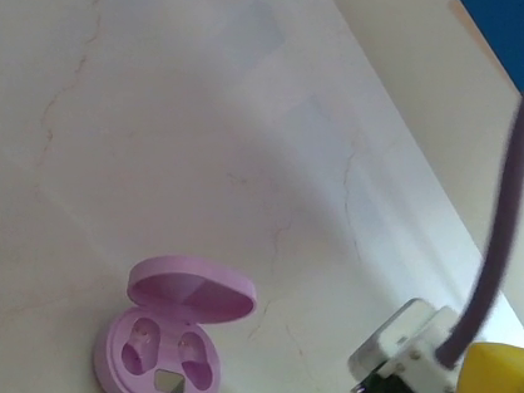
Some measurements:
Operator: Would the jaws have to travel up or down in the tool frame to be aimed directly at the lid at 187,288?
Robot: down
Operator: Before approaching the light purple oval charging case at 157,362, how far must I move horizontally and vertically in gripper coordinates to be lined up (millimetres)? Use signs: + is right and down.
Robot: (-21, 81)
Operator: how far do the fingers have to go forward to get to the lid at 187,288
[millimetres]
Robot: 93
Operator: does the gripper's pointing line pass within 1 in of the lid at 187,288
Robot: no
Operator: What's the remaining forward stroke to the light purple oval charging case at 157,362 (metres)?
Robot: 0.082
